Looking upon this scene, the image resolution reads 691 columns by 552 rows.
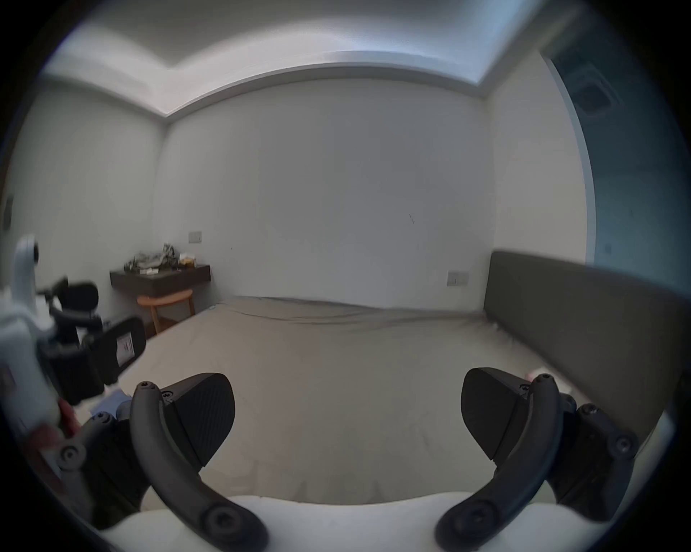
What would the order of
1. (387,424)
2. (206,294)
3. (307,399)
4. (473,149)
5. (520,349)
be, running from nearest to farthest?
1. (387,424)
2. (307,399)
3. (520,349)
4. (473,149)
5. (206,294)

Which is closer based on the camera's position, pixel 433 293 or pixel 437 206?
pixel 437 206

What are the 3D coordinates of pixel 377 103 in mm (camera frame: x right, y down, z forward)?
(247, -1315, 1177)

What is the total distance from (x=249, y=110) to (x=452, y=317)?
2330mm

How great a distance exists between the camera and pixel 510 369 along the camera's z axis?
64.5cm

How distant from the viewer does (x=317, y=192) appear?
53.30 inches

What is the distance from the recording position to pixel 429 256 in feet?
4.462

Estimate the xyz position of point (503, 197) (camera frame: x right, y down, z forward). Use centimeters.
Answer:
(114.4, -57.4, 112.2)

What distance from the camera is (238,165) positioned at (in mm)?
1360

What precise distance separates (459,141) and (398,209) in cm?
76.2

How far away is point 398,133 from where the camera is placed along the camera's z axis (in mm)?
1213

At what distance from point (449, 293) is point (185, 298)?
186.1cm

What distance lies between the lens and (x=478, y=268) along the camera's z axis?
4.380 ft

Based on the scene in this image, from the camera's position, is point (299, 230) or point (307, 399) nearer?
point (307, 399)

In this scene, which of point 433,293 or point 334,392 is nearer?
point 334,392

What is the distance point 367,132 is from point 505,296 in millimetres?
1471

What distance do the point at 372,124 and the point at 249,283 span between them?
60.55 inches

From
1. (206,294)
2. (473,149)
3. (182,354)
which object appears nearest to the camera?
(182,354)

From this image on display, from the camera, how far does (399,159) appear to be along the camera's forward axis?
1.253m

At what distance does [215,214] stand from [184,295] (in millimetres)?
728

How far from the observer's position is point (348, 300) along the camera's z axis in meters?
1.474

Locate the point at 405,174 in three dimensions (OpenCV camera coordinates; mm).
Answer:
(421, -709, 1270)

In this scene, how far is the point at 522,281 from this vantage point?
0.903 m
